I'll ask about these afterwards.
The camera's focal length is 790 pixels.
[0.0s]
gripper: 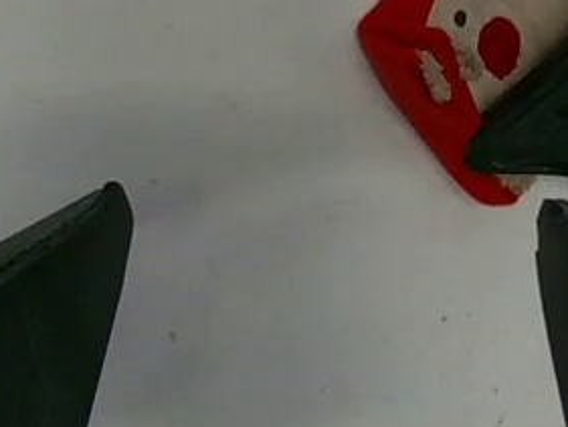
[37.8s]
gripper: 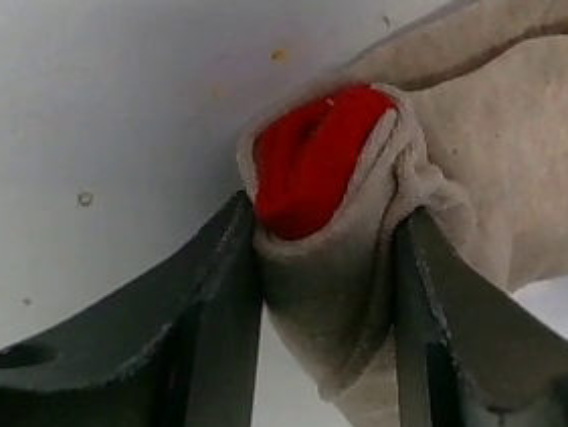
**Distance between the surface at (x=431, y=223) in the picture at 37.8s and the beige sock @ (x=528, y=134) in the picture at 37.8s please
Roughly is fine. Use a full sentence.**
Going straight from the surface at (x=431, y=223) in the picture at 37.8s to the beige sock @ (x=528, y=134) in the picture at 37.8s covers 0.06 m.

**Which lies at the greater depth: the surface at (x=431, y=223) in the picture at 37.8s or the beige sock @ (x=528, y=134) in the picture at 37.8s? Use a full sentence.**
Comparing the surface at (x=431, y=223) in the picture at 37.8s with the beige sock @ (x=528, y=134) in the picture at 37.8s, the object at greater depth is the beige sock @ (x=528, y=134) in the picture at 37.8s.

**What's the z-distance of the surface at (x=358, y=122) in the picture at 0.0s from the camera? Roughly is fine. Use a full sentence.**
Measured from the camera, the surface at (x=358, y=122) in the picture at 0.0s is 0.28 m away.

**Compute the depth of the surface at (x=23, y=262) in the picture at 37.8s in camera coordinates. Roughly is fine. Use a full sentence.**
The surface at (x=23, y=262) in the picture at 37.8s sits 0.15 m from the camera.

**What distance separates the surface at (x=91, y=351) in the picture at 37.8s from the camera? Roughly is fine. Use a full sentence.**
Along the camera's viewing axis, the surface at (x=91, y=351) in the picture at 37.8s is 0.08 m out.

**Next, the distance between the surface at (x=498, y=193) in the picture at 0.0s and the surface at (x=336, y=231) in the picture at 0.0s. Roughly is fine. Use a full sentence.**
Between the surface at (x=498, y=193) in the picture at 0.0s and the surface at (x=336, y=231) in the picture at 0.0s, the distance is 0.07 m.

